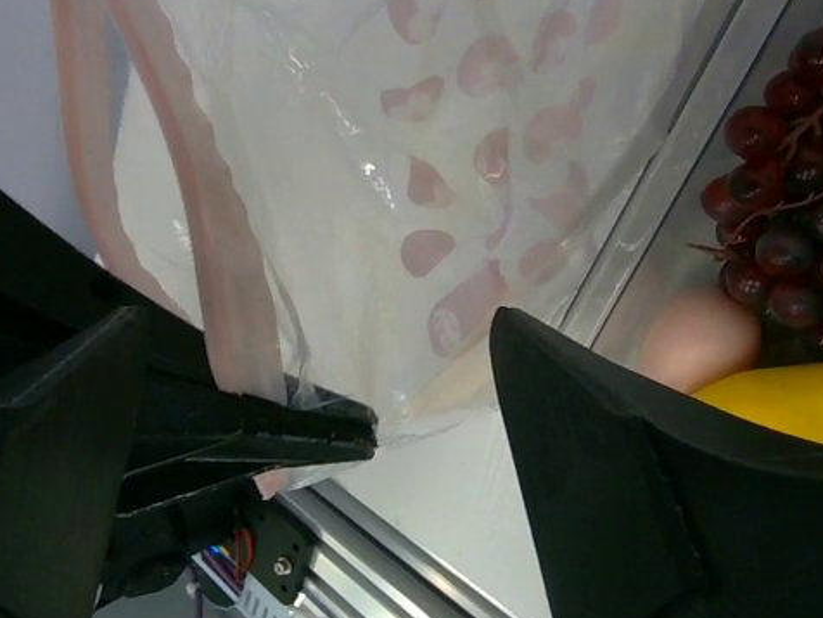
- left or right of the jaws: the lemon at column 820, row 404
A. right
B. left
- A
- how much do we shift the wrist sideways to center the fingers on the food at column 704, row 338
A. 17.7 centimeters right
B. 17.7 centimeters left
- A
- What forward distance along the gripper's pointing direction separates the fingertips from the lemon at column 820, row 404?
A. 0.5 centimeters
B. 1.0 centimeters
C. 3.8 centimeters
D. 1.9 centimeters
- C
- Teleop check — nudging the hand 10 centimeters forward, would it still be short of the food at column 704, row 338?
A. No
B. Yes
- A
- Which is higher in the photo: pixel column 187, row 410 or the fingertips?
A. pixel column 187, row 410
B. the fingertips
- B
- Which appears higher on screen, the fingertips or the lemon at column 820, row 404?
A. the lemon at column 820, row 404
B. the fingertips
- B
